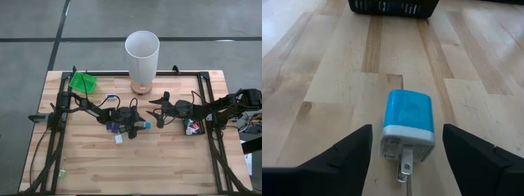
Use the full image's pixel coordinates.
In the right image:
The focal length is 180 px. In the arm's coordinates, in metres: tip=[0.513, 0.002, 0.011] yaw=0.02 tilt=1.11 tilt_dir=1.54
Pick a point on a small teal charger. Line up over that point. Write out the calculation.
Small teal charger: pixel (406, 130)
Spot straight below the gripper: (409, 130)
Offset right in the image ≈ -0.002 m
Offset up in the image ≈ -0.005 m
Image right, in the arm's axes = (cos(yaw), sin(yaw)) = (cos(0.02), sin(0.02)) = (1.000, 0.020)
Image up, in the arm's axes = (-sin(yaw), cos(yaw)) = (-0.020, 1.000)
Move = offset right · image right + offset up · image up = -0.002 · (1.000, 0.020) + (-0.005) · (-0.020, 1.000) = (-0.002, -0.005) m
Target = tip + move = (0.513, 0.002) + (-0.002, -0.005) = (0.511, -0.003) m
Length of the move = √((-0.002)² + (-0.005)²) = 0.005 m
Lined up before the move (within 0.02 m)? 0.005 < 0.02, so yes
